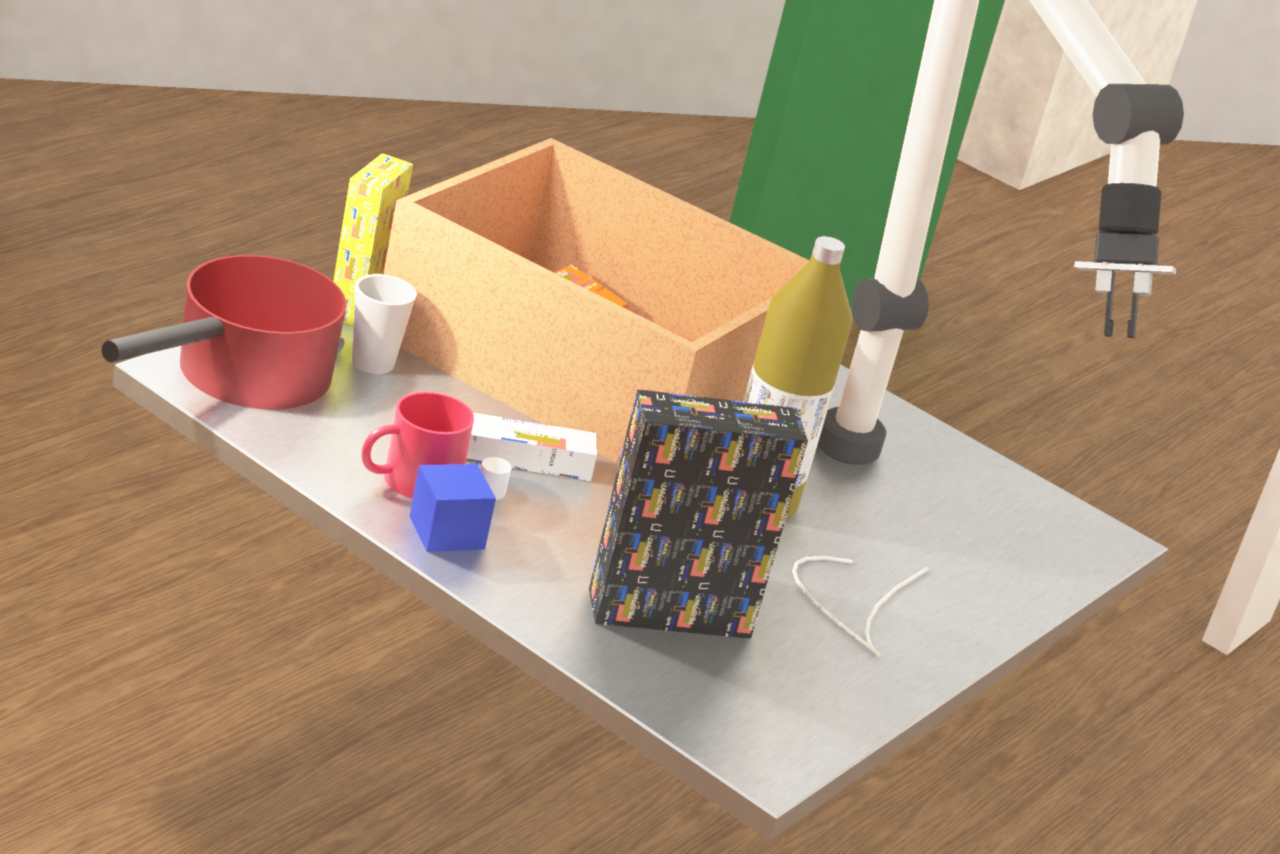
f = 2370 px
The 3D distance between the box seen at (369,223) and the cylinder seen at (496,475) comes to 0.37 metres.
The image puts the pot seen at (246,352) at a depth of 2.47 metres.
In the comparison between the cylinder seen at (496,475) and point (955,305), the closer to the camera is the cylinder seen at (496,475).
